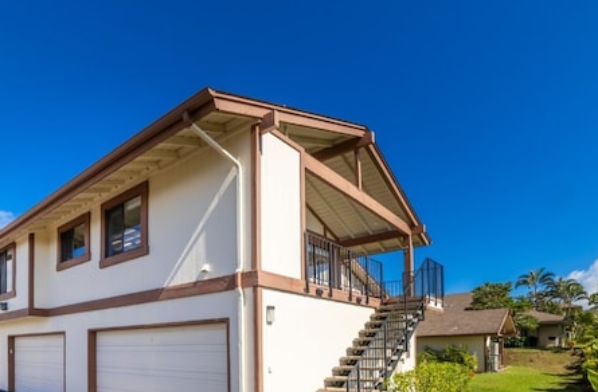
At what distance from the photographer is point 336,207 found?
14333 mm

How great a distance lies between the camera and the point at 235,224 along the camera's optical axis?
8.19 m

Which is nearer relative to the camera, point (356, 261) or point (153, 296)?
point (153, 296)

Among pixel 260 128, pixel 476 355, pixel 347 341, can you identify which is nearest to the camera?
pixel 260 128

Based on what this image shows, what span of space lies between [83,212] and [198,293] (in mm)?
5712

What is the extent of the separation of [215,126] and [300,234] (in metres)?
2.71

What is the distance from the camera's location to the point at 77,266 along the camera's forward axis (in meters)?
12.3

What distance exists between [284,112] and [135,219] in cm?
472

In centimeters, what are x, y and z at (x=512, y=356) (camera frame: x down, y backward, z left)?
(1130, -3122, -1499)

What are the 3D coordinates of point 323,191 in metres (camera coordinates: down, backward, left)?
(-0.12, -13.38, -0.71)

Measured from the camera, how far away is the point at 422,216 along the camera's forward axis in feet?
49.6

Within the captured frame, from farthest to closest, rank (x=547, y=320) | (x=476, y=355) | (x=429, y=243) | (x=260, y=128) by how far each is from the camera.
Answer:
(x=547, y=320) > (x=476, y=355) > (x=429, y=243) > (x=260, y=128)

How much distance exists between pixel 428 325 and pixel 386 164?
17.4 meters

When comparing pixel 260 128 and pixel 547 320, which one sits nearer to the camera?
pixel 260 128

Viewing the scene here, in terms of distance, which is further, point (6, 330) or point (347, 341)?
point (6, 330)

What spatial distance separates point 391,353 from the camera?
984 cm

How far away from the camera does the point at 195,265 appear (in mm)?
8765

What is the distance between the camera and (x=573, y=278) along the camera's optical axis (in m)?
55.2

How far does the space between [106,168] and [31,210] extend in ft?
15.5

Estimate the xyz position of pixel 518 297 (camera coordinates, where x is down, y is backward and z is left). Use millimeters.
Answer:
(11211, -49331, -24066)

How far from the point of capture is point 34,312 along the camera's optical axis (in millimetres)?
13217

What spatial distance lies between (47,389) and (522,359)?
2902cm

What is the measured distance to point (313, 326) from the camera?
9046mm
